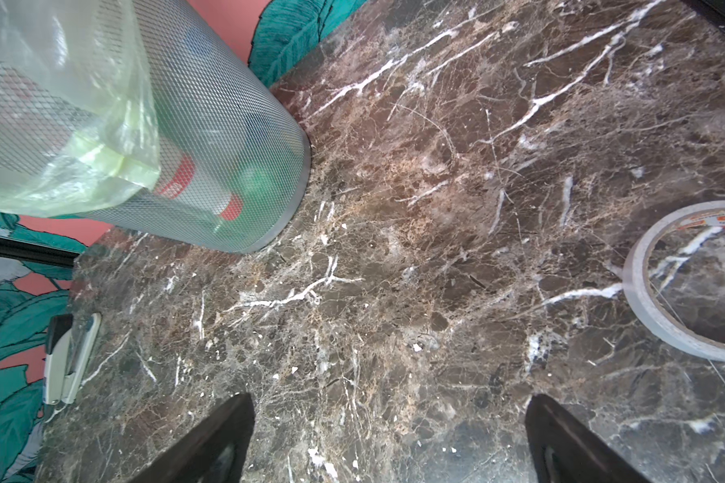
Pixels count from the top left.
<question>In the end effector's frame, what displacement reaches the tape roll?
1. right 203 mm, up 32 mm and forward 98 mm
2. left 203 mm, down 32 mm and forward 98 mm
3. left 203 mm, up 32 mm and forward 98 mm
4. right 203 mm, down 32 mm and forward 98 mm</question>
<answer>1</answer>
